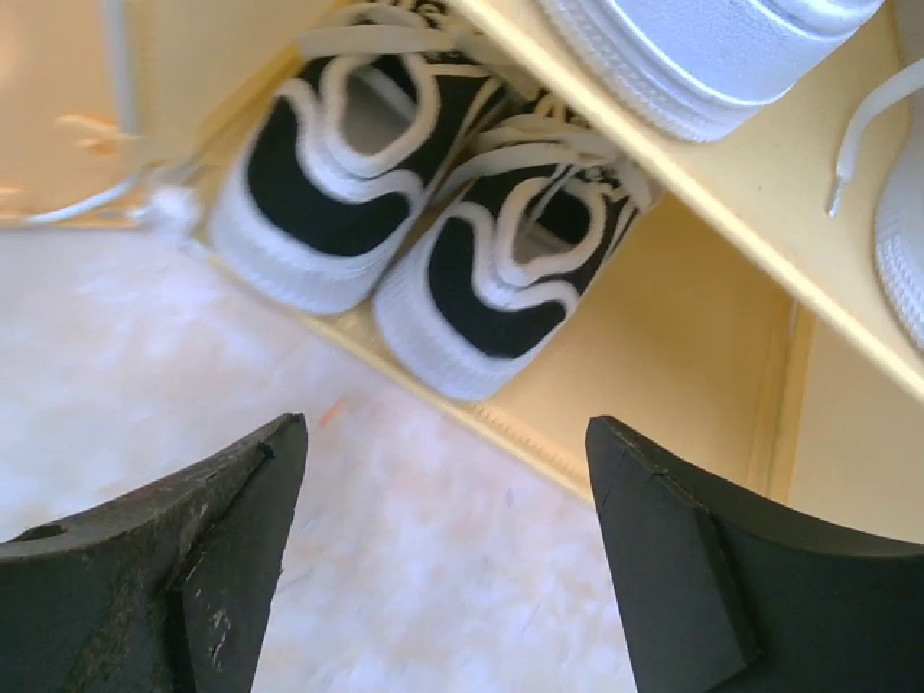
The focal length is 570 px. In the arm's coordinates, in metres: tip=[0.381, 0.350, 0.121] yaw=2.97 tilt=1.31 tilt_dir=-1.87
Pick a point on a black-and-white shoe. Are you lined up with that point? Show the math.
Black-and-white shoe: at (501, 270)
Where the gripper would land, going straight down: (345, 490)
Gap right in the picture ≈ 0.028 m
Gap up in the picture ≈ 0.066 m
Picture right, in the arm's axes = (cos(yaw), sin(yaw)) = (cos(2.97), sin(2.97)) = (-0.985, 0.171)
Picture up, in the arm's axes = (-sin(yaw), cos(yaw)) = (-0.171, -0.985)
Move = gap right × picture right + gap up × picture up = 0.028 × (-0.985, 0.171) + 0.066 × (-0.171, -0.985) = (-0.039, -0.060) m
Target = tip + move = (0.381, 0.350) + (-0.039, -0.060) = (0.342, 0.290) m
Distance to move = √((-0.039)² + (-0.060)²) = 0.072 m
Lined up (within 0.02 m)? 0.072 ≥ 0.02, so no
